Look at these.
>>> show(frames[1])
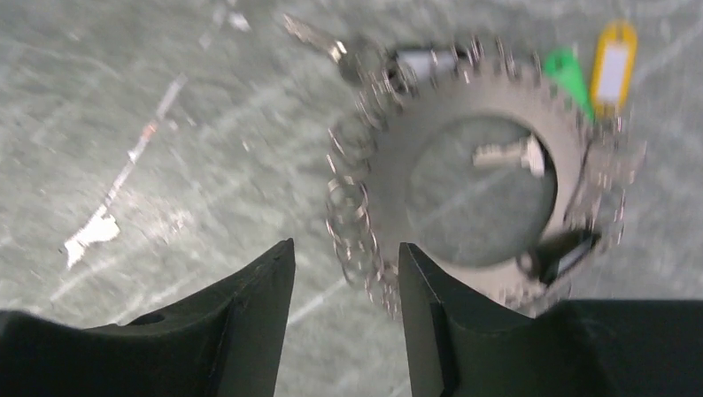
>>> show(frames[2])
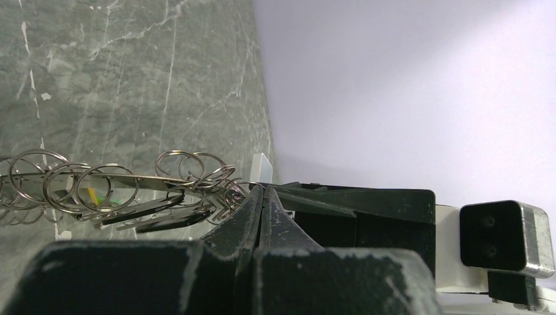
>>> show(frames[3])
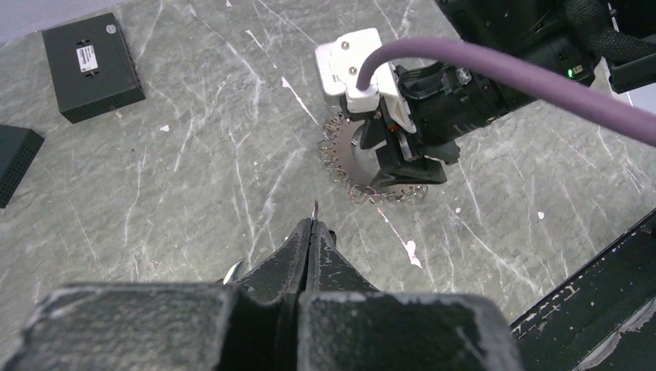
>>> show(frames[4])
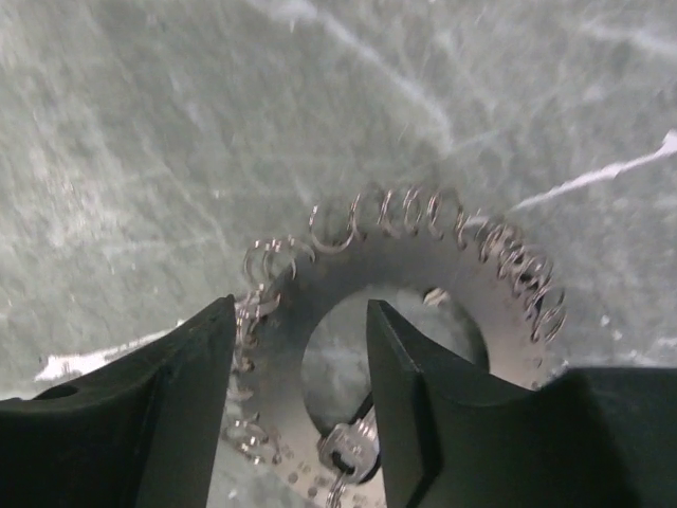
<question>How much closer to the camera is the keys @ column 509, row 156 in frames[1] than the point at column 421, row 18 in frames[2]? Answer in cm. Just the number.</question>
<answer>50.1</answer>
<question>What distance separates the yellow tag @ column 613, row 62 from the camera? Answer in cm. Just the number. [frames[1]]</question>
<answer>20.6</answer>
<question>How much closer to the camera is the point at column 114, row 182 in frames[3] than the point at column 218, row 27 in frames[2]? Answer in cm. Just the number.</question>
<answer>16.5</answer>
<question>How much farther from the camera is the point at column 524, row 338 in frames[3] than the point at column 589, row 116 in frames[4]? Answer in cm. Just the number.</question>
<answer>14.2</answer>
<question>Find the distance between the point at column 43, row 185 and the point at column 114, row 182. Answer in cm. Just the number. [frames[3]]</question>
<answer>8.6</answer>
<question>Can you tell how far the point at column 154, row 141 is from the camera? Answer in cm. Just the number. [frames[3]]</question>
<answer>43.9</answer>
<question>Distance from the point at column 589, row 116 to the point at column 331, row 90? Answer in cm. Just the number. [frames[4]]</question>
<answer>12.1</answer>
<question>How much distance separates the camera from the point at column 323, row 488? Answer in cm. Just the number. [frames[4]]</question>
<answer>21.9</answer>
